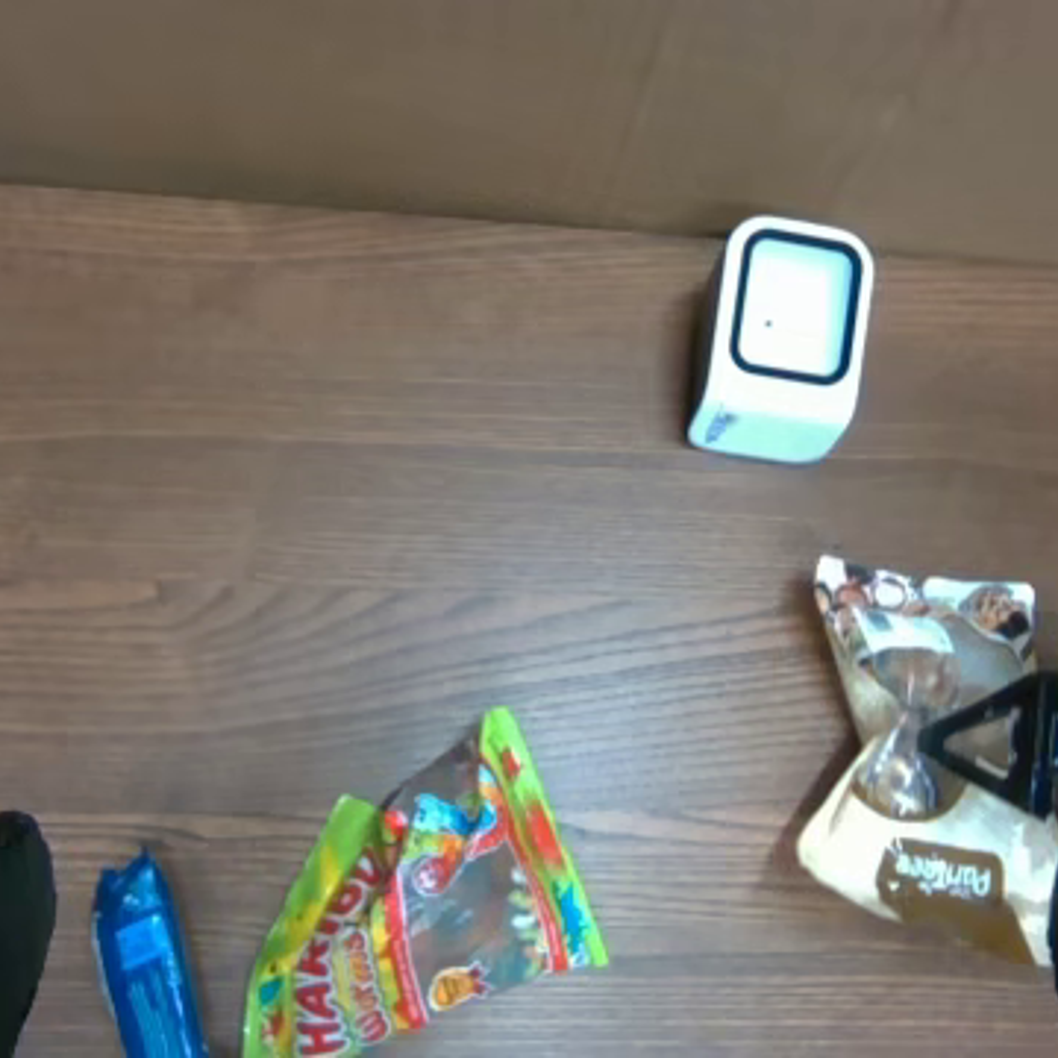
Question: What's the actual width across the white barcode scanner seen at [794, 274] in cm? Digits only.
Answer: 9

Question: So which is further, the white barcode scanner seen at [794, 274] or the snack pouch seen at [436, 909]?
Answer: white barcode scanner

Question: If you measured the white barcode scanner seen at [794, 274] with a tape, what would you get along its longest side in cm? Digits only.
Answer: 14

